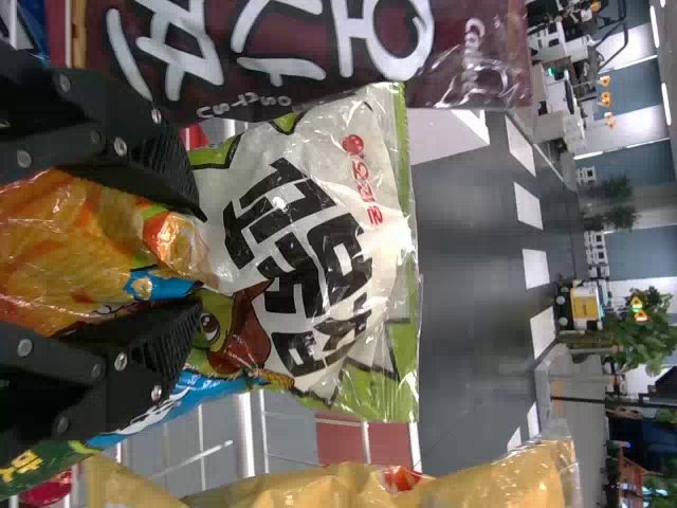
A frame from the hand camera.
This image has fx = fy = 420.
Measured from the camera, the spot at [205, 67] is 19.4 centimeters away.
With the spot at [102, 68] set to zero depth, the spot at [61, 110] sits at -9.0 centimeters.
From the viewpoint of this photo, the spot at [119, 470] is 19.0 centimeters away.
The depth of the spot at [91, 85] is 11.0 centimeters.
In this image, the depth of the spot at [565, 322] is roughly 598.8 centimeters.
